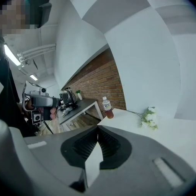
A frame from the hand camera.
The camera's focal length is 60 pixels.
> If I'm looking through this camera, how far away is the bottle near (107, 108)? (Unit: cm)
Roughly 48.0 centimeters from the viewpoint.
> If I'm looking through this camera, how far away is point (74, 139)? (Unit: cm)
Roughly 5.6 centimeters from the viewpoint.
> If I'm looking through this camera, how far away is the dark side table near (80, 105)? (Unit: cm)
Roughly 119.6 centimeters from the viewpoint.
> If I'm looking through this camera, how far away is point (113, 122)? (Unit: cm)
Roughly 47.2 centimeters from the viewpoint.
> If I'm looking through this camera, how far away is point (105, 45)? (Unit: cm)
Roughly 41.5 centimeters from the viewpoint.
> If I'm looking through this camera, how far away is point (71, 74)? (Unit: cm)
Roughly 123.1 centimeters from the viewpoint.
